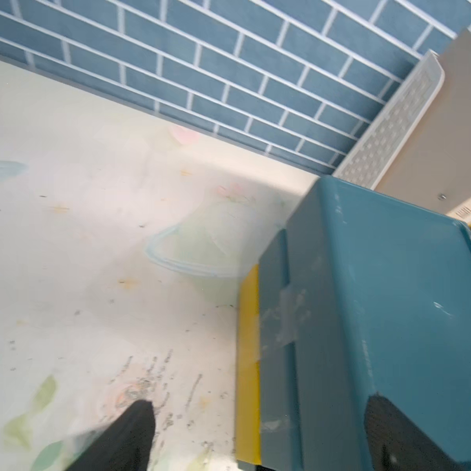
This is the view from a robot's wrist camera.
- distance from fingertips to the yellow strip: 23 centimeters.
